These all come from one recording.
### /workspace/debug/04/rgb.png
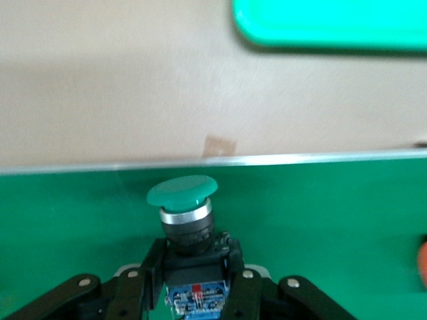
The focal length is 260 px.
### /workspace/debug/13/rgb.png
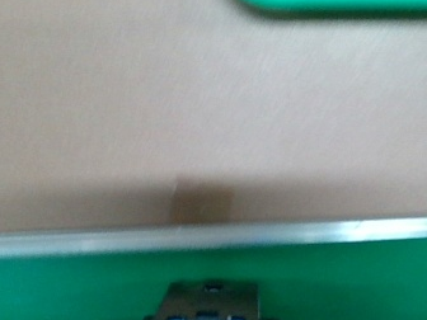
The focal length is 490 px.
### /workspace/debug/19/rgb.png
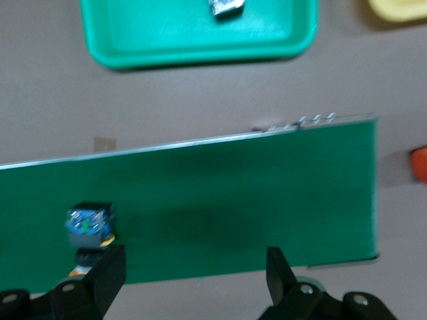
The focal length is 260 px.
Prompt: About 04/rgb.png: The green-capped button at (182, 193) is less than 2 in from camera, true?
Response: No.

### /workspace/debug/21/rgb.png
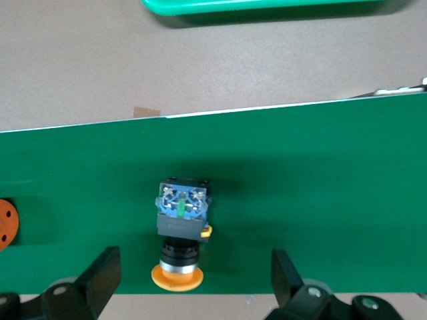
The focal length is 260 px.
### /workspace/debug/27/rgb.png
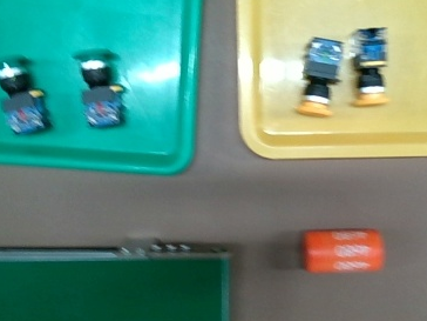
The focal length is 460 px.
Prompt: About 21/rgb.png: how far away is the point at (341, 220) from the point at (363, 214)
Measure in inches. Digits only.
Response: 0.6

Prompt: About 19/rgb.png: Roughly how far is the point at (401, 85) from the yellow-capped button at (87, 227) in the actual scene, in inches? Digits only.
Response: 15.3

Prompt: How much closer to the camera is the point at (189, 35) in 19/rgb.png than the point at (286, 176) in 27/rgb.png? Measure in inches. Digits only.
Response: 8.4

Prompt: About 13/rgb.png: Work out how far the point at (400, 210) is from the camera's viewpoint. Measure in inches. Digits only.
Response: 9.2

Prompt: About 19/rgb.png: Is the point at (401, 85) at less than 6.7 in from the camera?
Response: No.

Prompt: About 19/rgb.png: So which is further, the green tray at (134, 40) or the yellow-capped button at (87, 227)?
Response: green tray

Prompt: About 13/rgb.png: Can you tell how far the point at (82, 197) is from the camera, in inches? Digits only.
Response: 9.9

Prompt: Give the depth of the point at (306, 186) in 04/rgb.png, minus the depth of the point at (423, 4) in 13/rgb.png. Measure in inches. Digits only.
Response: -1.1

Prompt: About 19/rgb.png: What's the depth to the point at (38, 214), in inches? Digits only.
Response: 10.8

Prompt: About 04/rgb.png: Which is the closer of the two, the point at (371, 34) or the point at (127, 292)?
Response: point at (127, 292)

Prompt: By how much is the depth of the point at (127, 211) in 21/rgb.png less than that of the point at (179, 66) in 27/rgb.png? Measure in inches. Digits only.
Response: 11.6

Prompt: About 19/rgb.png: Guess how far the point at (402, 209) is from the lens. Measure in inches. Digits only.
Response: 13.3

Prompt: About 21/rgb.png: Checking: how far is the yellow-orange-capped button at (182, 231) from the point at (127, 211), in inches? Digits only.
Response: 2.4

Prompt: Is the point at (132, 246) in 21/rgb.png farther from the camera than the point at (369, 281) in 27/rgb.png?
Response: No.

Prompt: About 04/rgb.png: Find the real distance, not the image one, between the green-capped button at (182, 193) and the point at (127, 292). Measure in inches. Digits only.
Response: 2.1

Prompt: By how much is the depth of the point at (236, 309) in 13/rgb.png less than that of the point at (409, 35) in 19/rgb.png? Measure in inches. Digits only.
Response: 6.2

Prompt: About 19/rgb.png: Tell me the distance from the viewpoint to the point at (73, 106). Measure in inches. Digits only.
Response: 12.6

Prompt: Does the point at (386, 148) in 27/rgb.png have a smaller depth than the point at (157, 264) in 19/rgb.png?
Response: No.

